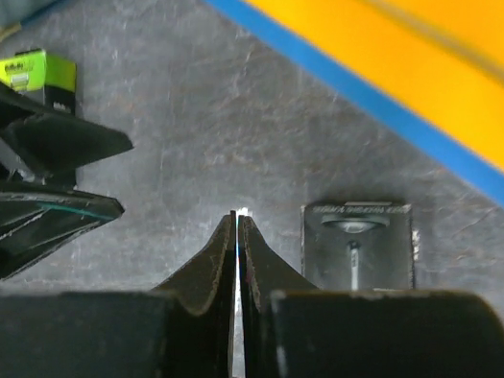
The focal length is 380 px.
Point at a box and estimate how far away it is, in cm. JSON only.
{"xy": [355, 243], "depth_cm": 34.5}
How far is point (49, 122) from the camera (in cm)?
24.9
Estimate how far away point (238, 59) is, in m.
0.451
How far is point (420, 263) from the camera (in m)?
0.372
